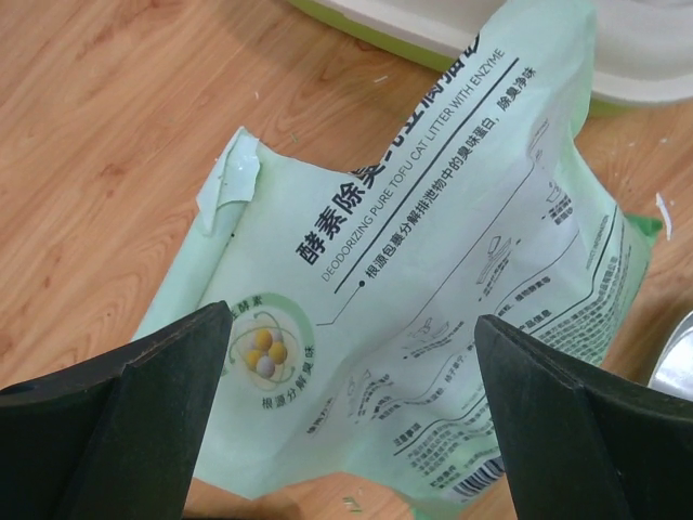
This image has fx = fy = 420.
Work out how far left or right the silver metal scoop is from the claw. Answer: Right 212 millimeters.
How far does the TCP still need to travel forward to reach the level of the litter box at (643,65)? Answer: 145 millimeters.
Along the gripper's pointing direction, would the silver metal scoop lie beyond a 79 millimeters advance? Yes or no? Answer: No.
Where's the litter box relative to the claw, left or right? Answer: Right.
